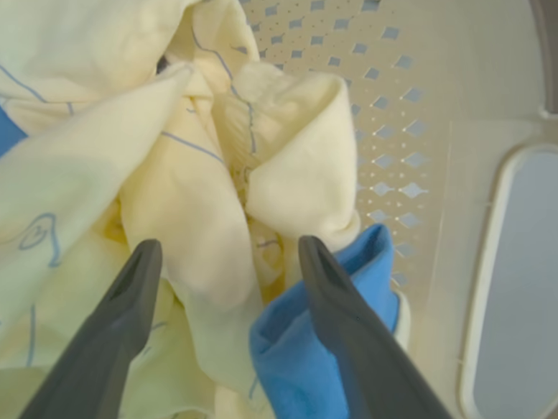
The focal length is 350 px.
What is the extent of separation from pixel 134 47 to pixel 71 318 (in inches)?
3.43

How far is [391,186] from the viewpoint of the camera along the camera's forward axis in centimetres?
14.1

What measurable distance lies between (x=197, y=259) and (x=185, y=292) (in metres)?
0.01

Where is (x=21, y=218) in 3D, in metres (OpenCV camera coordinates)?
(-0.069, 0.003, 0.087)

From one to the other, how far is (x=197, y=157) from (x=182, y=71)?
26mm

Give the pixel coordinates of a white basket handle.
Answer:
(549, 278)

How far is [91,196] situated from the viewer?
0.296 feet

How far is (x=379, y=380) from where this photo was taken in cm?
6.8

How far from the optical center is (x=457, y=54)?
0.380ft

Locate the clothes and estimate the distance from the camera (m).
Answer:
(89, 149), 0.090 m

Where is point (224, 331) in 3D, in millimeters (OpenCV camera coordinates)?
(-16, 35, 104)

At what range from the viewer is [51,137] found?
9.0cm

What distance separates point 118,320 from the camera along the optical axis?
2.81 inches

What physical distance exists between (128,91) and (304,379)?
0.284 ft

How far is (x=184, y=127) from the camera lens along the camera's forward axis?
0.11 metres

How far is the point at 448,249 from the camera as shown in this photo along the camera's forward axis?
0.433 ft
